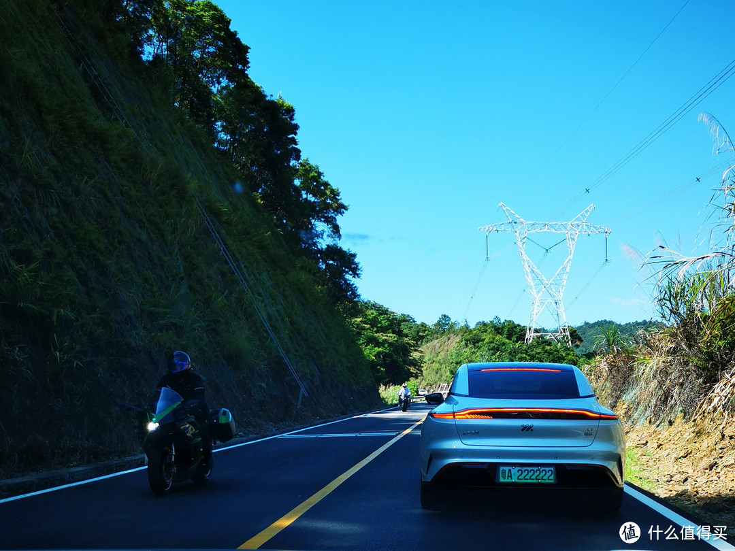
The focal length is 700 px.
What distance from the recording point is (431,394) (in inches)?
331

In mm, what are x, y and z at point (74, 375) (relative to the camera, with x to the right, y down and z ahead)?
(-5164, 1769, 12367)

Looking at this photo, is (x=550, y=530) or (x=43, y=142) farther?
(x=43, y=142)

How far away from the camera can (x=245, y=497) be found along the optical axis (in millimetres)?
8148

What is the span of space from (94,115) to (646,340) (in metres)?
17.0

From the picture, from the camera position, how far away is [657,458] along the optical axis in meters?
11.6

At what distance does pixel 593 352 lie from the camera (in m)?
22.8

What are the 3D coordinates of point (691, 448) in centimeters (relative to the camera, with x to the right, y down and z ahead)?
(497, 265, 1074)

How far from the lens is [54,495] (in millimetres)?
8383

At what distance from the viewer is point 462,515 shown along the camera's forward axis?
23.2 feet

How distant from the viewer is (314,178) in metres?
57.7

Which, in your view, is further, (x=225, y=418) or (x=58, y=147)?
(x=58, y=147)

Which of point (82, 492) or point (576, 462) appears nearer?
point (576, 462)

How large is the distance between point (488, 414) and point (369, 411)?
40.7 metres

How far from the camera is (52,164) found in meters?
16.8

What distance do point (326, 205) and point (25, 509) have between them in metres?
50.4

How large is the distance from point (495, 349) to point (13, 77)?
6132 centimetres

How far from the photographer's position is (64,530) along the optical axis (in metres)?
6.32

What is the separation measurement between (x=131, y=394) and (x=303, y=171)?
44712 mm

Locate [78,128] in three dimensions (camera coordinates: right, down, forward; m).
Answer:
(-8.11, -4.14, 19.70)

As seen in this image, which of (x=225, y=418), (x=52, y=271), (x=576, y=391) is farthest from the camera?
(x=52, y=271)

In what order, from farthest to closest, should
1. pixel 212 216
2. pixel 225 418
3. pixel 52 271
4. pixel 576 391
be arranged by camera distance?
pixel 212 216, pixel 52 271, pixel 225 418, pixel 576 391

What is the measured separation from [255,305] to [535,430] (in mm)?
22339
